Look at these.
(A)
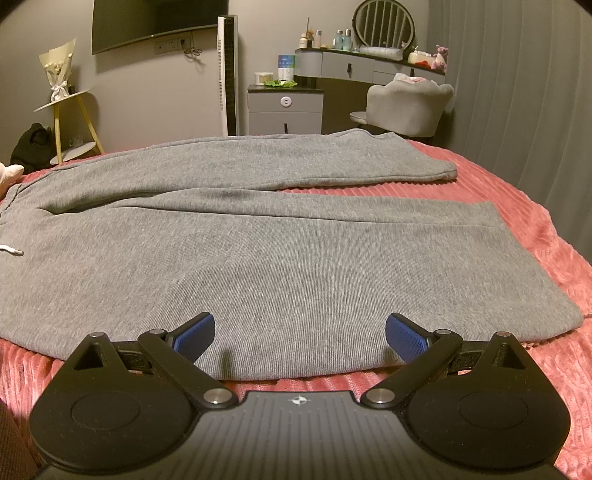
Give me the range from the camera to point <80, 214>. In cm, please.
29.9
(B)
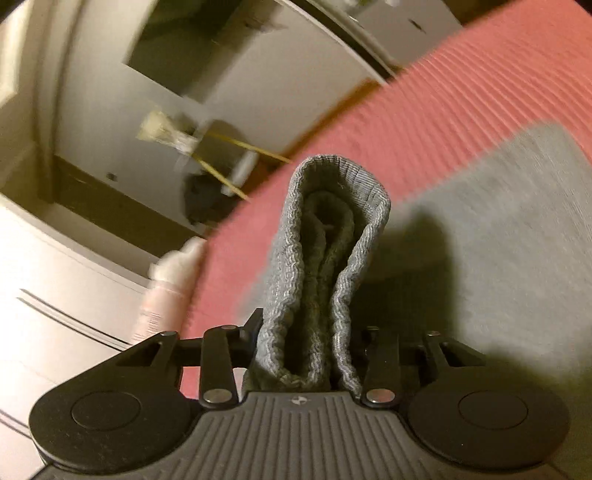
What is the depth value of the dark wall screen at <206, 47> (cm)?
131.7
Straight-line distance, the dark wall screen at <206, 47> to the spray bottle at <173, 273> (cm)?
149.5
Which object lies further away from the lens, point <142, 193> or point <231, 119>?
point <142, 193>
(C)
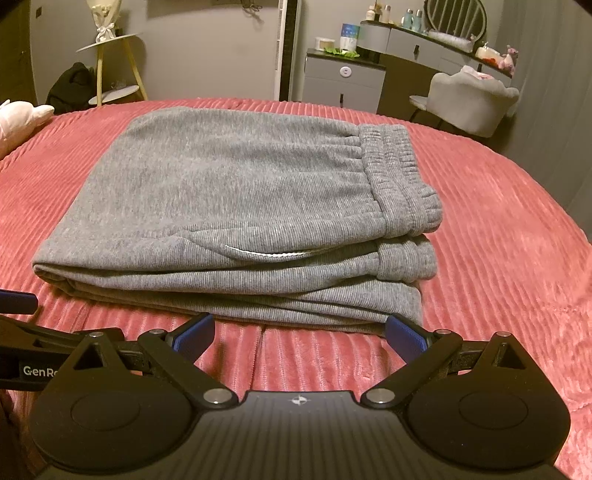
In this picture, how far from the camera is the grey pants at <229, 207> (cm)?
20.3
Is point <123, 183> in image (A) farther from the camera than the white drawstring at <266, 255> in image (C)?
Yes
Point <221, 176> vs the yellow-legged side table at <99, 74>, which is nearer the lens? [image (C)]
point <221, 176>
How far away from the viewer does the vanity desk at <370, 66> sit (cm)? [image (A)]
122.4
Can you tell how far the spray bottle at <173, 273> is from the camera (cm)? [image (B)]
71.0
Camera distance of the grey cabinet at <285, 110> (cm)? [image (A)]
135.0
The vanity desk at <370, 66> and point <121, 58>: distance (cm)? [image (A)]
168.6
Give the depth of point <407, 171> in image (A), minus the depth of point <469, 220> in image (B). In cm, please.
24.8
